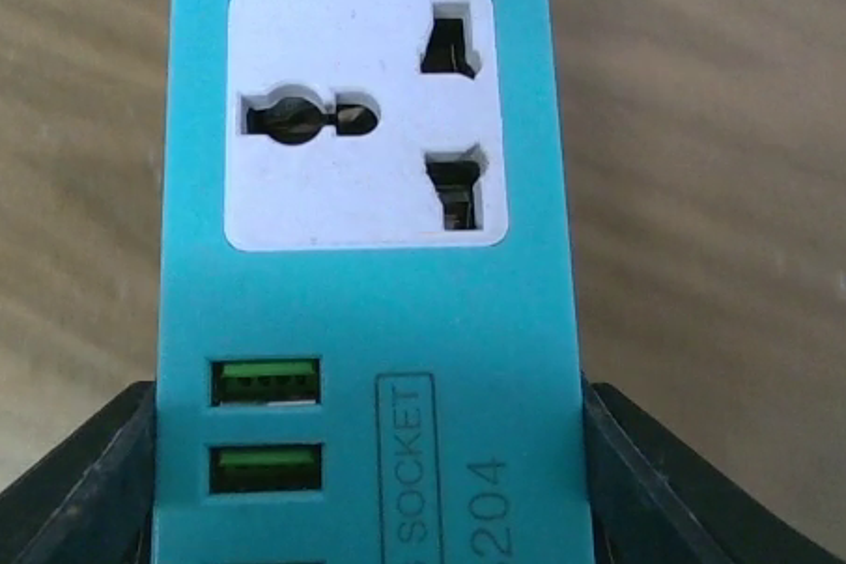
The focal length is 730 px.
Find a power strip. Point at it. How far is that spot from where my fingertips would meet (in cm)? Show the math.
Where the fingertips would meet: pixel (376, 426), depth: about 9.6 cm
Power strip: pixel (372, 456), depth: about 8.0 cm
Forward = object depth - fingertip depth = 8.0 - 9.6 = -1.6 cm
Right of the fingertips: about -0.1 cm
Down from the fingertips: about -0.2 cm
Total distance = sqrt(forward^2 + right^2 + down^2) = sqrt((-1.6)^2 + (-0.1)^2 + (-0.2)^2) = 1.6 cm
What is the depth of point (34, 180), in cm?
12.0
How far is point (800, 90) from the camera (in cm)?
12.7
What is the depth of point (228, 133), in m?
0.089
